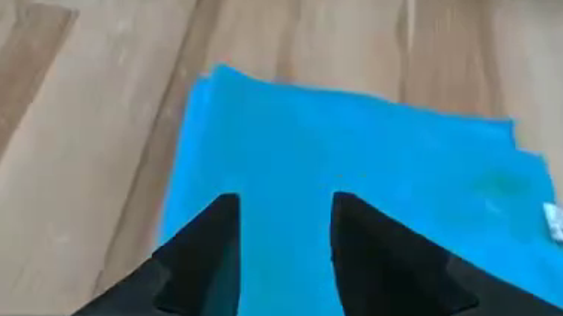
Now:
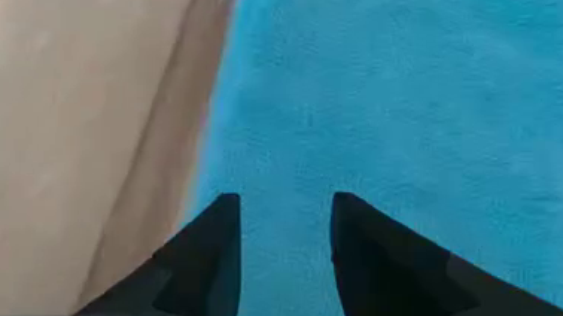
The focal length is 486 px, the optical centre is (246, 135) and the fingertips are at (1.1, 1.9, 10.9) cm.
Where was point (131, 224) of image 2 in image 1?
[116, 270]
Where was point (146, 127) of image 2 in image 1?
[125, 207]
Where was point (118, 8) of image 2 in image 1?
[105, 126]
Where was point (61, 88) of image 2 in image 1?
[68, 181]
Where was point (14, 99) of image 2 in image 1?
[36, 188]
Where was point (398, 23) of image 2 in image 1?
[289, 132]
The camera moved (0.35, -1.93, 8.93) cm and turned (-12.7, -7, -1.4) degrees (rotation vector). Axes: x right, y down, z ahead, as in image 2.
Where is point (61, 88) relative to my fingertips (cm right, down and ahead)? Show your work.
In image 1: (68, 181)
Lens distortion: small
Corrected for the turn = (68, 181) rotated by (12.7, 7, 1.4) degrees = (133, 69)
Shift in x = 133 - 61 = 72 px
Pixels from centre = 133 - 246 = -113 px
Depth = (focal length · move right - pixels from centre · move ahead) / shift = (486 · 0.35 - (-113) · 8.93) / 72 = (170.1 - (-1009.09)) / 72 = 1179.19 / 72 = 16.4 cm
Right of the camera = (x - centre x) · depth / focal length = (61 - 246) · 16.4 / 486 = -6.2 cm
Down from the camera = (y - centre y) · depth / focal length = (88 - 135) · 16.4 / 486 = -1.6 cm
From the fingertips = (right, down, depth) - fingertips = (-6.2, -1.6, 16.4) - (1.1, 1.9, 10.9) = (-7.3, -3.5, 5.5) cm
Between the fingers? no
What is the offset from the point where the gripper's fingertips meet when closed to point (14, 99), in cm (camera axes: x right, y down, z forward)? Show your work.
In image 1: (36, 188)
Lens distortion: small
Corrected for the turn = (36, 188) rotated by (12.7, 7, 1.4) degrees = (103, 76)
Shift in x = 103 - 14 = 89 px
Pixels from centre = 103 - 246 = -143 px
Depth = (focal length · move right - pixels from centre · move ahead) / shift = (486 · 0.35 - (-143) · 8.93) / 89 = (170.1 - (-1276.99)) / 89 = 1447.09 / 89 = 16.3 cm
Right of the camera = (x - centre x) · depth / focal length = (14 - 246) · 16.3 / 486 = -7.8 cm
Down from the camera = (y - centre y) · depth / focal length = (99 - 135) · 16.3 / 486 = -1.2 cm
From the fingertips = (right, down, depth) - fingertips = (-7.8, -1.2, 16.3) - (1.1, 1.9, 10.9) = (-8.9, -3.1, 5.4) cm
Between the fingers? no
